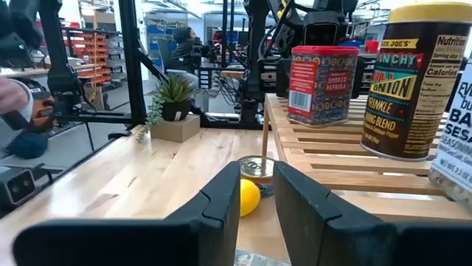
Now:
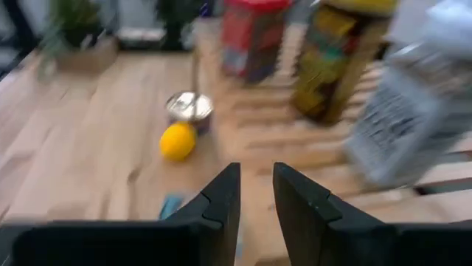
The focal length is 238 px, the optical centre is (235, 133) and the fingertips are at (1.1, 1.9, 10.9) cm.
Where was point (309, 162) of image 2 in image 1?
[388, 187]
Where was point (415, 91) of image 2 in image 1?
out of view
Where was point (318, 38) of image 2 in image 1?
[384, 63]
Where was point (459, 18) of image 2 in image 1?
out of view
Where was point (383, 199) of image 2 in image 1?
out of view
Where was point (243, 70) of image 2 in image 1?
[307, 110]
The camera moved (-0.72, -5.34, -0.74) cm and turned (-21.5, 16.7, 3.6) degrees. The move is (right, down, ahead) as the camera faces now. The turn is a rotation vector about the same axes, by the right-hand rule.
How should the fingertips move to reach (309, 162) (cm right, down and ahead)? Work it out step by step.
Match in image 1: (388, 187)
Lens distortion: small
With the camera's turn undone = (388, 187) rotated by (21.5, -16.7, -3.6) degrees = (302, 88)
Parallax in y = 88 − 162 = -74 px
Pixels from centre = 88 − 133 = -45 px
Depth = (focal length × move down − pixels from centre × move ahead) ÷ parallax = (238 × (-5.34) − (-45) × (-0.74)) ÷ (-74) = (-1270.92 − 33.3) ÷ (-74) = -1304.22 ÷ (-74) = 17.6 cm
Right of the camera = (x − centre x) × depth ÷ focal length = (309 − 235) × 17.6 ÷ 238 = 5.5 cm
Down from the camera = (y − centre y) × depth ÷ focal length = (162 − 133) × 17.6 ÷ 238 = 2.1 cm
Offset = (right, down, depth) − fingertips = (5.5, 2.1, 17.6) − (1.1, 1.9, 10.9) = (4.4, 0.2, 6.7) cm
If I closed now, would that point be between the fingertips? no
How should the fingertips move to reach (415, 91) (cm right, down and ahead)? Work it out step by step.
Match in image 1: out of view, so can't triangulate
Depth ≈ 12.1 cm
Right of the camera ≈ 9.3 cm
Down from the camera ≈ -2.1 cm
Offset = (right, down, depth) − fingertips = (9.3, -2.1, 12.1) − (1.1, 1.9, 10.9) = (8.2, -4.0, 1.2) cm
If I closed now, would that point be between the fingertips? no
